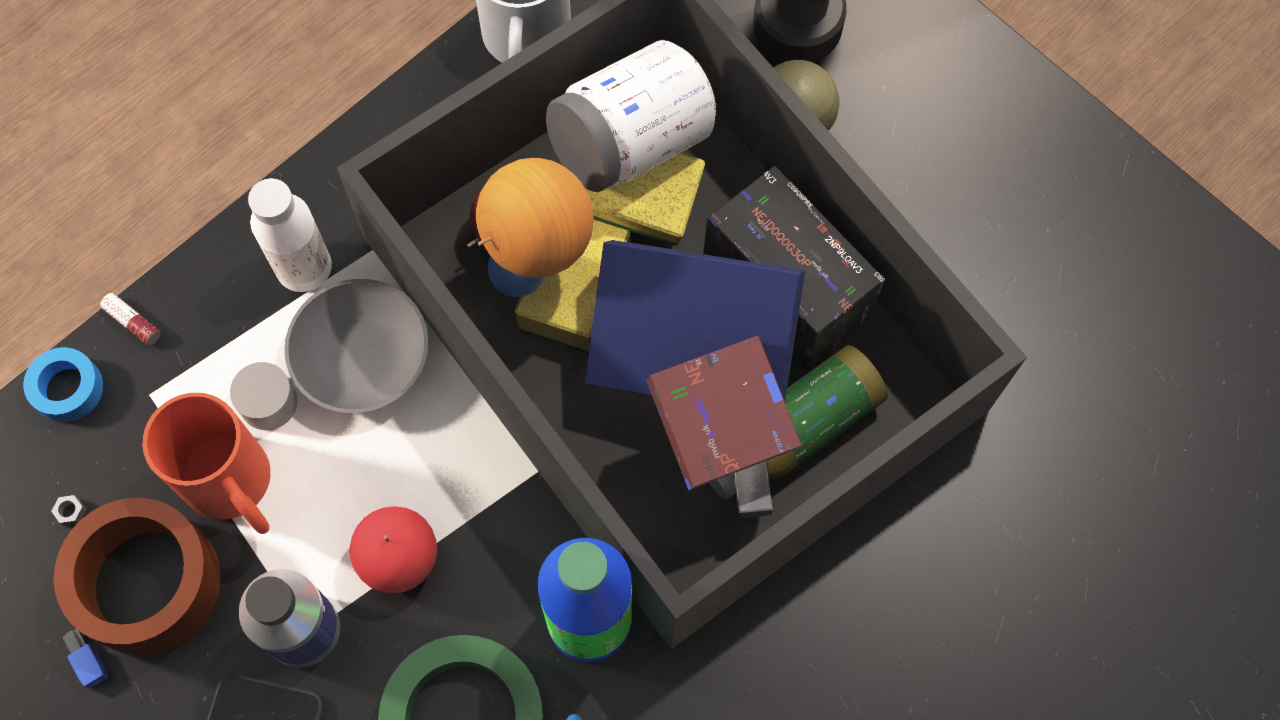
[request] Estimate the real-world distance between the block seen at [753, 491] and the plug seen at [84, 659].
a) 252 millimeters b) 484 millimeters
[reply] b
[request] Find the distance between the block seen at [753, 491] and the camera.
a) 584 millimeters b) 1088 millimeters c) 313 millimeters
[reply] b
[request] What depth does the camera see the bottle seen at [586, 598] at?
a) 964 millimeters b) 2032 millimeters
[reply] a
[request] please estimate depth for the plug seen at [84, 659]
a) 1090 millimeters b) 1890 millimeters
[reply] a
[request] Determine whether the point at [1016, 355] is positioned farther from the camera than the point at [162, 196].
a) No b) Yes
[reply] a
[request] Distance between the bottle seen at [586, 598] and the point at [394, 547] please
a) 88 millimeters b) 177 millimeters
[reply] b
